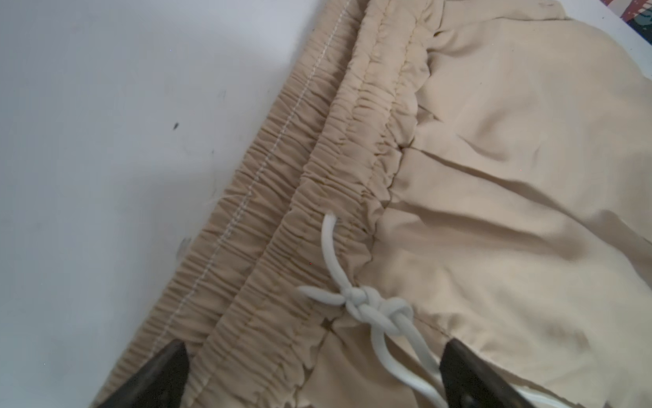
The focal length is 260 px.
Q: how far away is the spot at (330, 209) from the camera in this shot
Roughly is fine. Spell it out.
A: Twelve centimetres.
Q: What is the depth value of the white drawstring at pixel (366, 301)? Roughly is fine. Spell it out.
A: Twelve centimetres.
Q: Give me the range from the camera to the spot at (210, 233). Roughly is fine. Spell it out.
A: Eleven centimetres.
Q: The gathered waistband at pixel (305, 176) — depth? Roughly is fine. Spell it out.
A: Twelve centimetres.
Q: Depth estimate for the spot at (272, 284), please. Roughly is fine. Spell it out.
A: Eleven centimetres.
